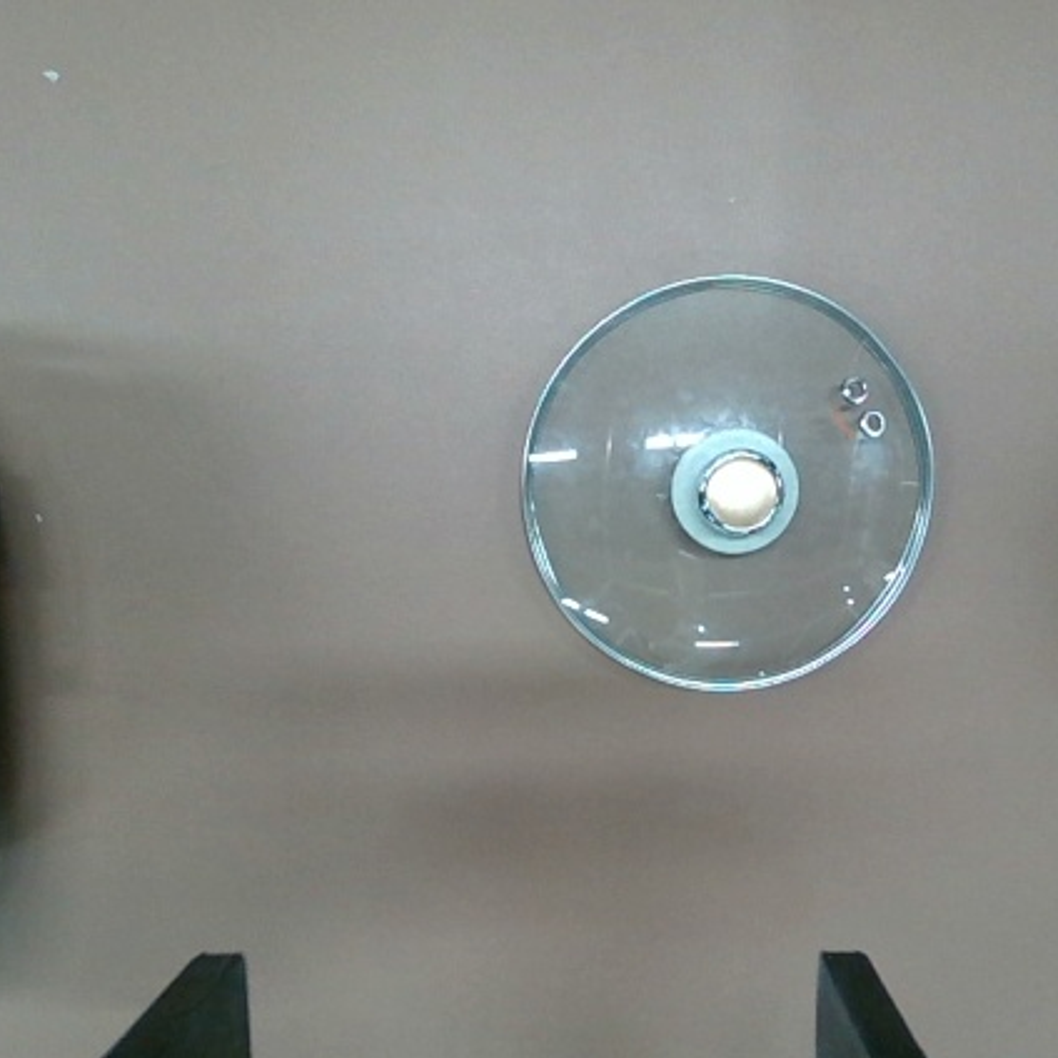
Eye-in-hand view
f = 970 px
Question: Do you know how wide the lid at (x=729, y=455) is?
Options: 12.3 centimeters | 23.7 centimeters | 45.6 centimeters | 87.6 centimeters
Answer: 23.7 centimeters

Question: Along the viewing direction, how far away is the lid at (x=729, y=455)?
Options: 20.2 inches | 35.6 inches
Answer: 20.2 inches

